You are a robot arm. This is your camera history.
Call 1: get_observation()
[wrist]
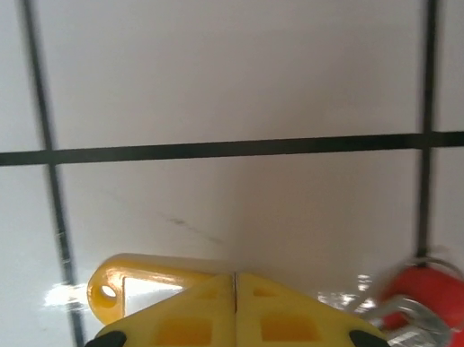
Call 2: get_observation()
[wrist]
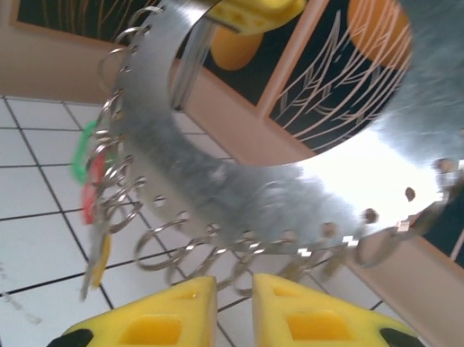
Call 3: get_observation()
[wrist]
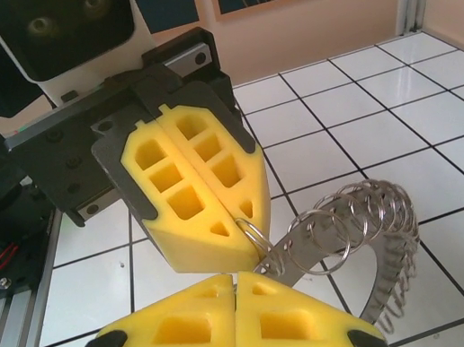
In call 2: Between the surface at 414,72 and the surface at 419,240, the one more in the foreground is the surface at 414,72.
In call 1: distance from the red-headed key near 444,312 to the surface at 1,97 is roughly 13.2 centimetres
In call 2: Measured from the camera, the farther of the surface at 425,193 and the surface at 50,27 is the surface at 50,27.
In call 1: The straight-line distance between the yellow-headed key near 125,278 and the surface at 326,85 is 7.7 centimetres.
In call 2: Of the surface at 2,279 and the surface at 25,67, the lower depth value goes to the surface at 2,279.
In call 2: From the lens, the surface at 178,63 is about 89.5 centimetres away.
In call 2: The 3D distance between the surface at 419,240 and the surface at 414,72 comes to 54.6 centimetres.
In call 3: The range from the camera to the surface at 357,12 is 72.4 centimetres.
